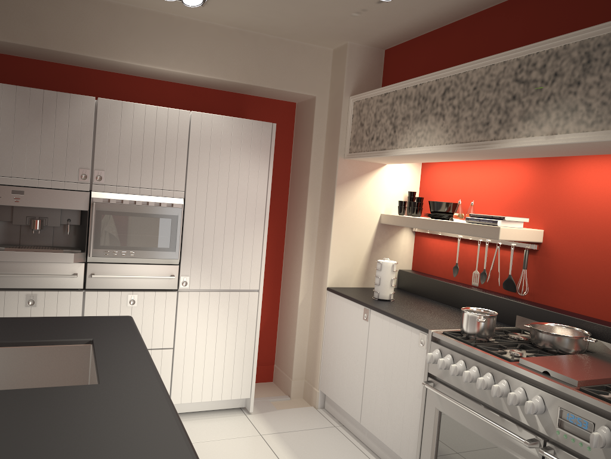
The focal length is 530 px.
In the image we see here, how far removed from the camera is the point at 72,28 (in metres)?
3.68

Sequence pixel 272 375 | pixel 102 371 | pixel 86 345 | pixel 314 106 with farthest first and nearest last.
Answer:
pixel 272 375 → pixel 314 106 → pixel 86 345 → pixel 102 371

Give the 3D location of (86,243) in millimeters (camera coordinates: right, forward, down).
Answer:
(-1473, 3555, 115)

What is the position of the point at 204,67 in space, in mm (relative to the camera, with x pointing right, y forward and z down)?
(-774, 4072, -1218)

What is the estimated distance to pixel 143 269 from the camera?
371 cm

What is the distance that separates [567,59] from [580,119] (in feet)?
1.01

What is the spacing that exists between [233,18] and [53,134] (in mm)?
1537

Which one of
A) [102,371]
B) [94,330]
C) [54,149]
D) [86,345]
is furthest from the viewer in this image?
[54,149]

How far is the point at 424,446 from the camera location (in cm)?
310

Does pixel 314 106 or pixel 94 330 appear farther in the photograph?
pixel 314 106

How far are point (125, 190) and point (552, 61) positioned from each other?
2702mm

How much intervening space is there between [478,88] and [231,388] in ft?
9.03

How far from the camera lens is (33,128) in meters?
3.36

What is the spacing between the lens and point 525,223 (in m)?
3.56

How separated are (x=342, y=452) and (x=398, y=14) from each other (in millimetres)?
3006

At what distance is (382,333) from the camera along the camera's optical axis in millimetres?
3588

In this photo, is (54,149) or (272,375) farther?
(272,375)

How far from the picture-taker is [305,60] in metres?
4.41

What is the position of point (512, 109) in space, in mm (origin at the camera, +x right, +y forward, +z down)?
(1065, 2726, -603)

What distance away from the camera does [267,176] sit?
13.2ft

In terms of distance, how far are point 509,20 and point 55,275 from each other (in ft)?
10.6

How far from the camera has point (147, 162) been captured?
3665 millimetres

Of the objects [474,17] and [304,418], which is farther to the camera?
[304,418]
